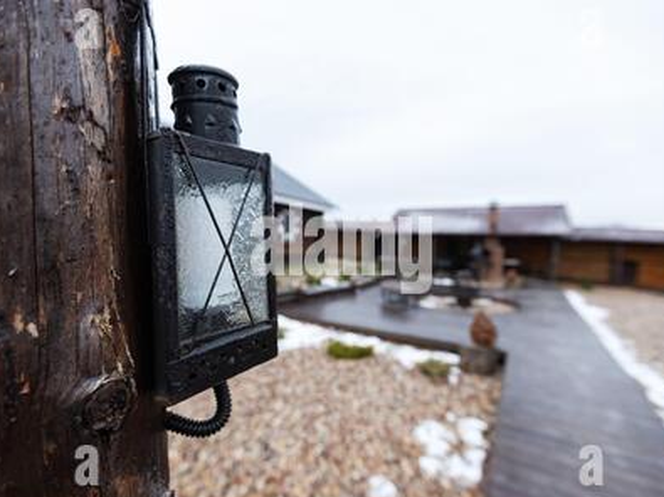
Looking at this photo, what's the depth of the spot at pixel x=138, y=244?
35 cm
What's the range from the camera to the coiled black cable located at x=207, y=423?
44 cm
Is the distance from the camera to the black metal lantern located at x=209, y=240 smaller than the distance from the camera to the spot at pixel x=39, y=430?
Nope
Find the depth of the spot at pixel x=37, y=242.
30 cm
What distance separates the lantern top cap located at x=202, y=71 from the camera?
39 cm
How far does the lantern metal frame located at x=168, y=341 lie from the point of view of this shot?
34 cm
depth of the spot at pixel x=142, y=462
37 cm
